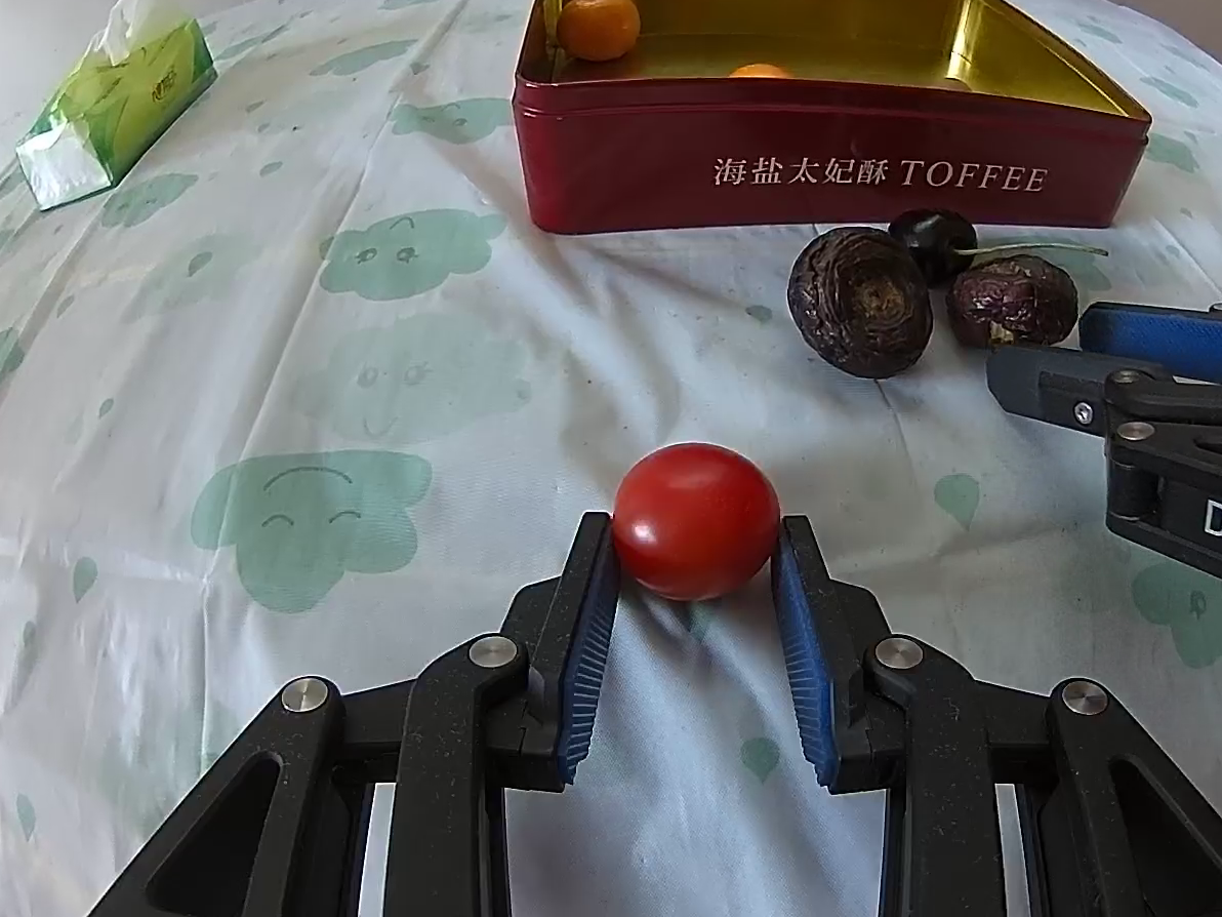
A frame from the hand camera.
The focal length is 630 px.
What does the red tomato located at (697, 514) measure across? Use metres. I'd say 0.030m.
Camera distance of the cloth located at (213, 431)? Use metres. Close to 0.140m.
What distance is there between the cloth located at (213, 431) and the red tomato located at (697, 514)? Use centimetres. Roughly 14.1cm in a straight line.
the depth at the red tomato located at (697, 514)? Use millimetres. Roughly 106mm from the viewpoint.
